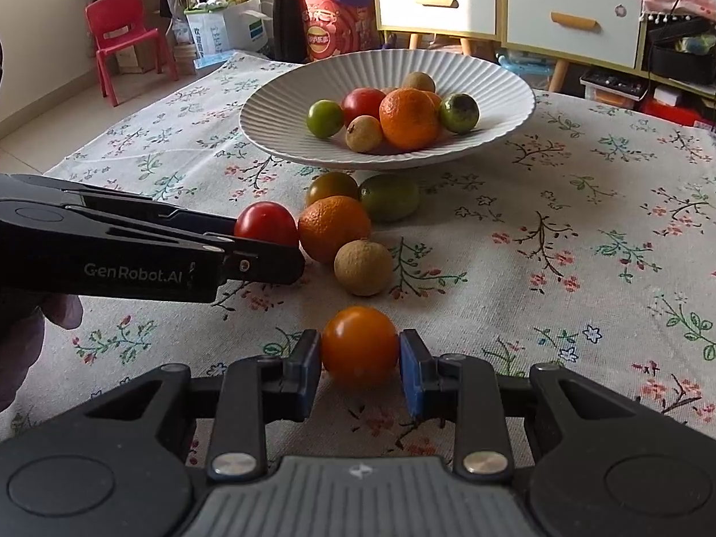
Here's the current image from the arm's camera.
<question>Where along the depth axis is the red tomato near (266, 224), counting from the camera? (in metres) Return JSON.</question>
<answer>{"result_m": 0.199}</answer>
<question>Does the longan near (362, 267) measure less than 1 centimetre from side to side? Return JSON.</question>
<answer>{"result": false}</answer>
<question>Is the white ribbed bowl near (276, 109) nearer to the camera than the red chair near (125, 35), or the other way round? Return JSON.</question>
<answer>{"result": "white ribbed bowl"}</answer>
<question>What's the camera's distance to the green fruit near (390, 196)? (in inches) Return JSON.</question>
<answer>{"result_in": 9.1}</answer>
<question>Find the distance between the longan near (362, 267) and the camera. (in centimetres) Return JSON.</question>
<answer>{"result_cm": 18.9}</answer>
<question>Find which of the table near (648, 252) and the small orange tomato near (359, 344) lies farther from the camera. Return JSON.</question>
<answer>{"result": "table"}</answer>
